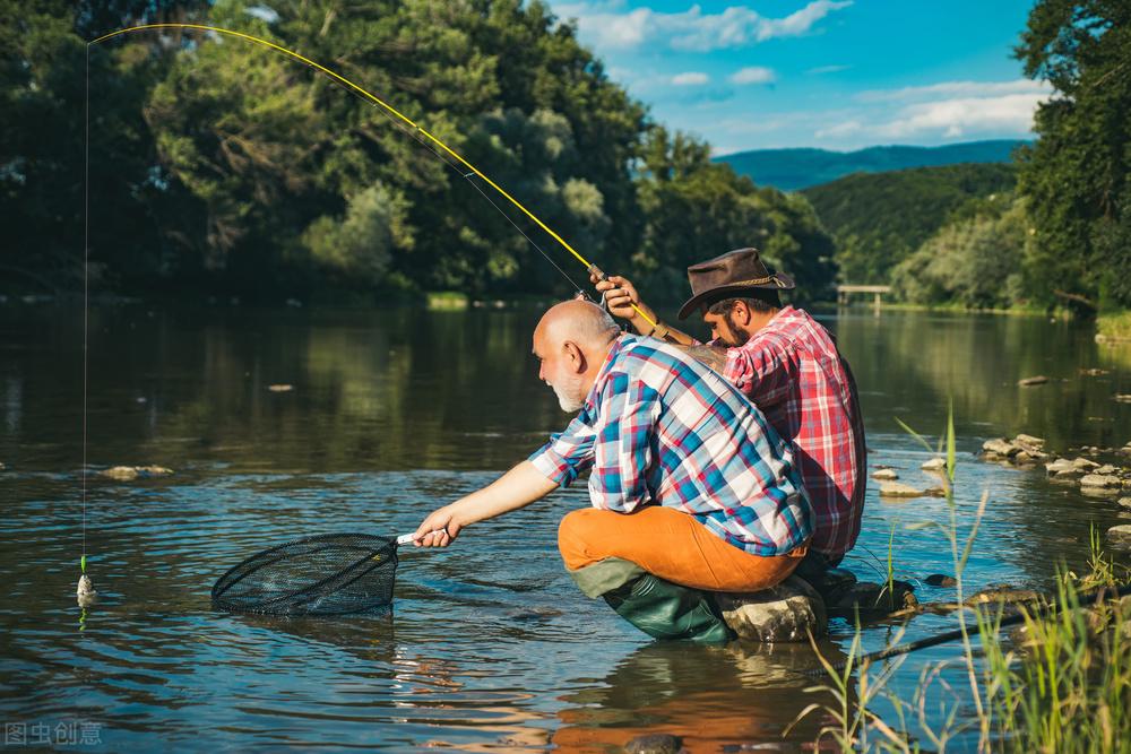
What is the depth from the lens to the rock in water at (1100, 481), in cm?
1105.5
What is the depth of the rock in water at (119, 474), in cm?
1110.9
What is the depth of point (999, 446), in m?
13.367
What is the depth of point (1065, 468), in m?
11.969
